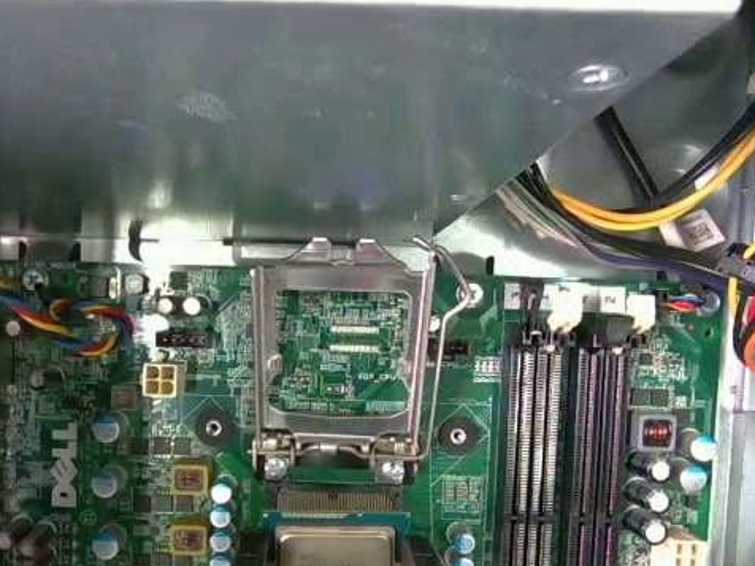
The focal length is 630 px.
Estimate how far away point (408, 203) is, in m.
0.130
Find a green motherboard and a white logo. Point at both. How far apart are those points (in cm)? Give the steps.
Green motherboard: pixel (140, 458), depth ≈ 19.3 cm
White logo: pixel (65, 497), depth ≈ 19.5 cm
Offset in the image plane ≈ 2.7 cm
Depth offset = 19.5 - 19.3 = 0.2 cm
Straight-line distance = √(offset in the image plane² + depth offset²) = √(2.7² + 0.2²) = 2.7 cm
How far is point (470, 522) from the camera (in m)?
0.194
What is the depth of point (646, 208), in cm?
15.6
